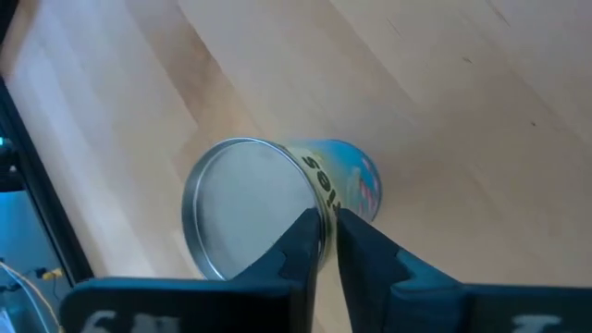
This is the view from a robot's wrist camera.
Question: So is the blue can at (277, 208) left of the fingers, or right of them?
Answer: left

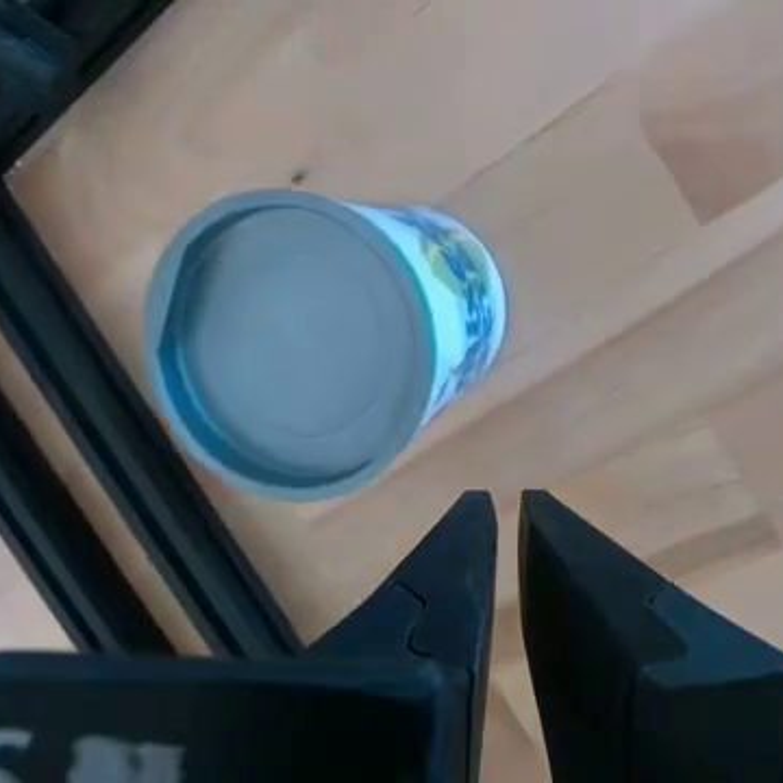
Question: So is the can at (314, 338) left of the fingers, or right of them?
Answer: left

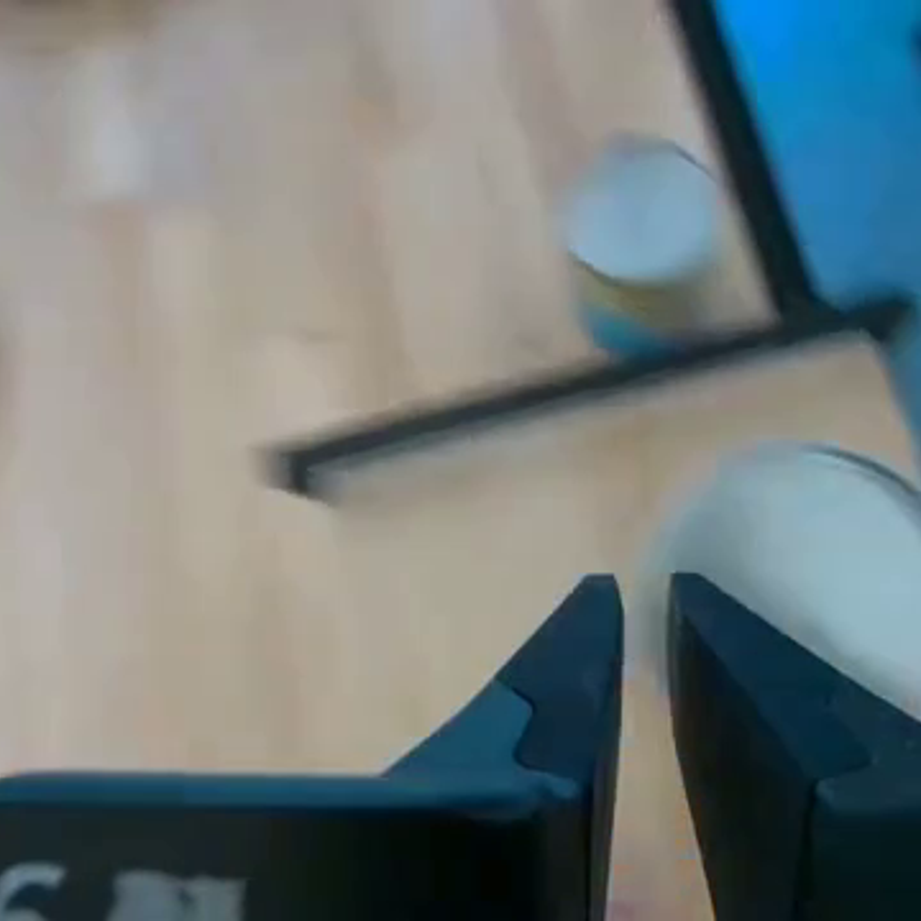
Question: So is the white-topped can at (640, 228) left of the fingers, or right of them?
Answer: right

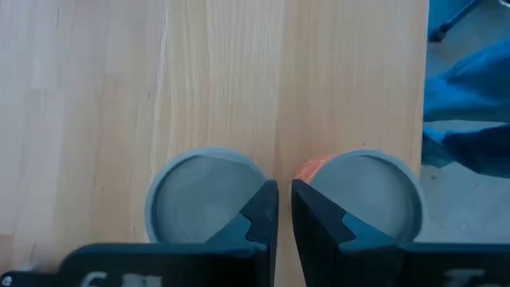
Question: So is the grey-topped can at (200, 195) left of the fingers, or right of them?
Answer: left

